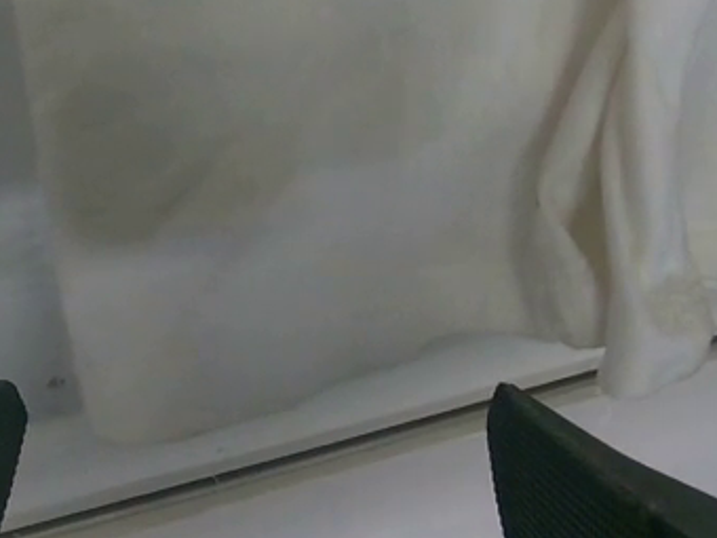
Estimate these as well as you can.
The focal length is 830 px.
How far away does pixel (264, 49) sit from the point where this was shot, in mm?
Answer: The camera is separated from pixel (264, 49) by 158 mm.
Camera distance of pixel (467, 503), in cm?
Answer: Looking through the camera, pixel (467, 503) is about 26.3 cm away.
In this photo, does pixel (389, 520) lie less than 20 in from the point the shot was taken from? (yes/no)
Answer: Yes
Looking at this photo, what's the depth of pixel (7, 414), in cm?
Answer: The estimated depth of pixel (7, 414) from the camera is 13.5 cm.
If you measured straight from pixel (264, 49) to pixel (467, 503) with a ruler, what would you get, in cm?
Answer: The straight-line distance between pixel (264, 49) and pixel (467, 503) is 16.5 cm.
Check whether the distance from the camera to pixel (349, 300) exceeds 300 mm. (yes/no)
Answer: No
